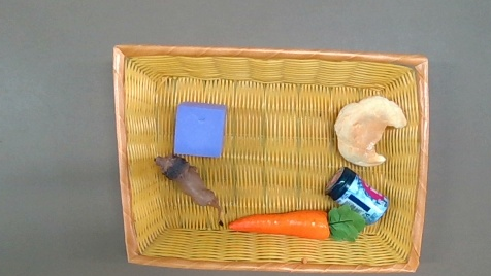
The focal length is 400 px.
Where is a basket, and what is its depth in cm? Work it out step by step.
Position in the image: (285, 96)
Endpoints: (118, 155), (426, 165)
Span in the image = √((426 - 118)² + (165 - 155)²) = 308 px
Real span ≈ 39.0 cm
Depth = focal length · real span / span in the image = 400 · 39.0 / 308 = 50.6 cm
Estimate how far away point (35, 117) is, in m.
0.56
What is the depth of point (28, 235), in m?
0.58
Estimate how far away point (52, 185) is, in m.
0.57
